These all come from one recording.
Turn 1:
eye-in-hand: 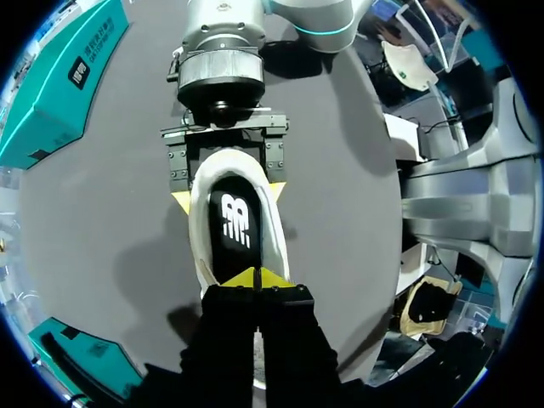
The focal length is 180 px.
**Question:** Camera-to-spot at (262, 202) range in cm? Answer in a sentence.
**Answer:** Looking through the camera, the spot at (262, 202) is about 15.0 cm away.

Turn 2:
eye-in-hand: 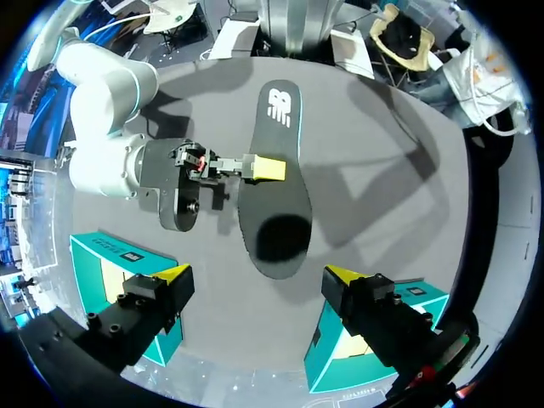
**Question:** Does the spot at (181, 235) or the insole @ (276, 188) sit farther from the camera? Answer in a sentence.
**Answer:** Comparing the spot at (181, 235) with the insole @ (276, 188), the object at greater depth is the spot at (181, 235).

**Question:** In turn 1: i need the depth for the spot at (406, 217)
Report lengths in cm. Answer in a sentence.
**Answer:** The estimated depth of the spot at (406, 217) from the camera is 53.3 cm.

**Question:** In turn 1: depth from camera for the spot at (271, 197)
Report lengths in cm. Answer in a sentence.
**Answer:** The estimated depth of the spot at (271, 197) from the camera is 14.7 cm.

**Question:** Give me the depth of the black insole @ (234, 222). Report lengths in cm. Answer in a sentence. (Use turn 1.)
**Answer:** Relative to the camera, the black insole @ (234, 222) sits at a depth of 19.0 cm.

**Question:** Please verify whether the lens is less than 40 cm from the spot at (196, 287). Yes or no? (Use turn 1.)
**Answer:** Yes.

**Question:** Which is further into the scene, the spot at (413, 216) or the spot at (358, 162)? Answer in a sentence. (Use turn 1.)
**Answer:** Comparing the spot at (358, 162) and the spot at (413, 216), the more distant object is the spot at (413, 216).

